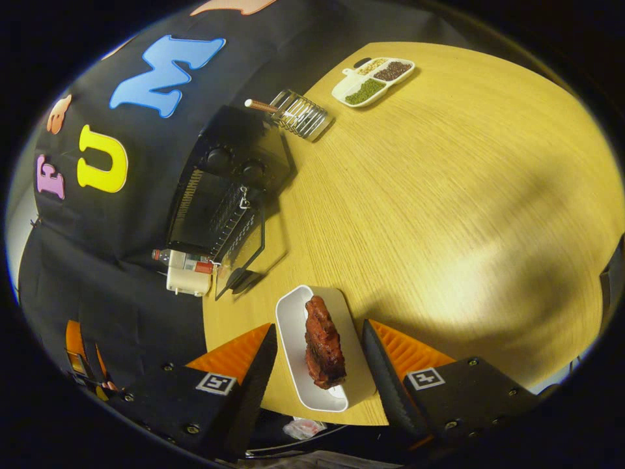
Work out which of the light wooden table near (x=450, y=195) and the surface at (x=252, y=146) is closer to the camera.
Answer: the light wooden table near (x=450, y=195)
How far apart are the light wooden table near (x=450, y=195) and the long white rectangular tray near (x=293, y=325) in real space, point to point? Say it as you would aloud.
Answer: twenty centimetres
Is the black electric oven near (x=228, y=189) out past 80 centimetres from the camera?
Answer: no
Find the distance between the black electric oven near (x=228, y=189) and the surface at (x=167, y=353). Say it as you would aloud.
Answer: one hundred fourteen centimetres
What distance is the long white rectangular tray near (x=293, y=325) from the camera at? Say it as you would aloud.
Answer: nineteen centimetres
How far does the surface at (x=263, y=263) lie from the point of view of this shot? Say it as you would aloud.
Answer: thirty-six centimetres
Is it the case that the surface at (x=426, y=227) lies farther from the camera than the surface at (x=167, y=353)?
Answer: no
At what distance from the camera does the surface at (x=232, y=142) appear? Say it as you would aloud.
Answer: twenty-eight centimetres
